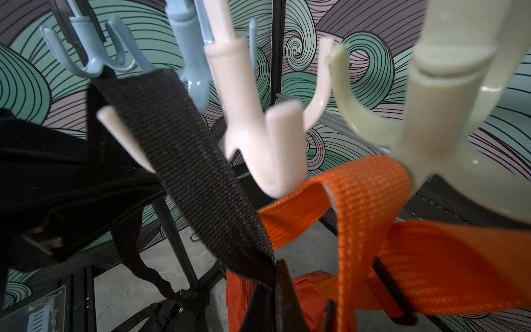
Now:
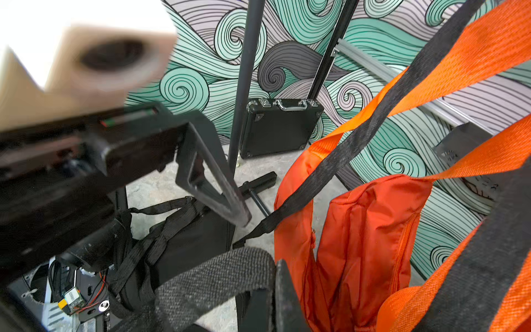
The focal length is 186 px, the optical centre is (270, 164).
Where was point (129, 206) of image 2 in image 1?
[98, 330]
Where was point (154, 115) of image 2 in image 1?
moved
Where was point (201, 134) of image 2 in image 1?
moved
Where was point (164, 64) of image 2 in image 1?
moved
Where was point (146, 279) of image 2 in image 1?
out of view
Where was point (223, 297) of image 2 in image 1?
out of view
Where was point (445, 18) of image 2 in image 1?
[352, 62]
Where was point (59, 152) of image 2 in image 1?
out of view
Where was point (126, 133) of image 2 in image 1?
moved
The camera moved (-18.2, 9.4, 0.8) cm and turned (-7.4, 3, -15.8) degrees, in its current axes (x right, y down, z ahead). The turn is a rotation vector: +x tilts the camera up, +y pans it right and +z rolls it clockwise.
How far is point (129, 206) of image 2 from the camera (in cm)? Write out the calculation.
Same point in image 1: (98, 330)
Lens distortion: small, but non-square pixels can throw off triangulation
Depth by eye ≈ 47.1 cm
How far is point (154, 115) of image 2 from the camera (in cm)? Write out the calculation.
Same point in image 1: it moved, so can't triangulate
Depth by eye ≈ 12.1 cm
